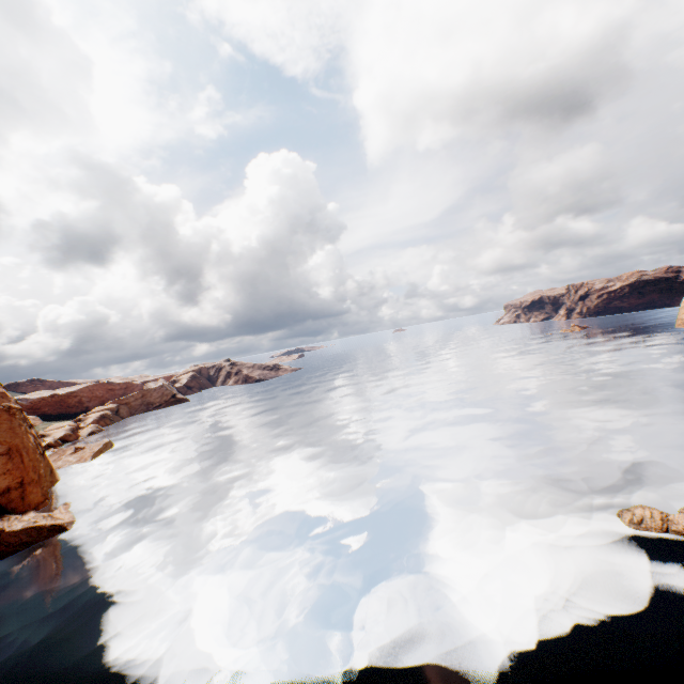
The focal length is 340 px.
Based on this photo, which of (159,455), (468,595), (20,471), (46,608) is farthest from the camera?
(159,455)

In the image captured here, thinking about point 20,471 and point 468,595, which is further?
point 20,471

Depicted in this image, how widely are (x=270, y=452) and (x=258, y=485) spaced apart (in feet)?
32.5

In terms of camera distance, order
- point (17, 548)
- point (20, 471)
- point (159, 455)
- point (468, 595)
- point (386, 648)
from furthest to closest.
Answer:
point (159, 455) → point (20, 471) → point (17, 548) → point (468, 595) → point (386, 648)

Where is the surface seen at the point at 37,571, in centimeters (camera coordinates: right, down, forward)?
(-2413, 1819, 2714)

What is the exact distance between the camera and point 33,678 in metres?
17.2

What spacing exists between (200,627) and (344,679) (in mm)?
8872

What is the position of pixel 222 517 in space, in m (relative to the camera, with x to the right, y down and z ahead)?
(-10.51, 15.51, 30.17)

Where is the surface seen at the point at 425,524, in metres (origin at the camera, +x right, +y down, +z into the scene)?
(5.86, 12.72, 23.88)

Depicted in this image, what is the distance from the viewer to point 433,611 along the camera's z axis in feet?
55.1

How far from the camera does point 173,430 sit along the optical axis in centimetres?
7188

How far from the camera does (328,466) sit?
122 feet

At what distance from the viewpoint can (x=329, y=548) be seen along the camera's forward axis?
2314 cm

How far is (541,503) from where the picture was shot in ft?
77.8

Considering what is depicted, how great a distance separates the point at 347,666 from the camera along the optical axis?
584 inches

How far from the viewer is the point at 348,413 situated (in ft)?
193

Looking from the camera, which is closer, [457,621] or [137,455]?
[457,621]

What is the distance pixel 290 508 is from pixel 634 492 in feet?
83.4

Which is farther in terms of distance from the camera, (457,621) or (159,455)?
(159,455)

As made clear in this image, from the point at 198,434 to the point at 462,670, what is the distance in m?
59.4

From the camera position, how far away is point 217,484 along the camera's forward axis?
3797cm

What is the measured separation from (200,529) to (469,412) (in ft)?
116

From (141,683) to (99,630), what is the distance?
6102 mm
